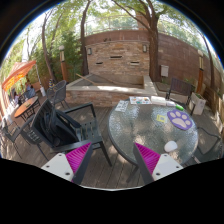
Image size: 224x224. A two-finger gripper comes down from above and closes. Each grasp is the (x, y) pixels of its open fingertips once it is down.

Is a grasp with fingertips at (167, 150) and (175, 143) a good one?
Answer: No

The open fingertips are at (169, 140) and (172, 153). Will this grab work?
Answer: Yes

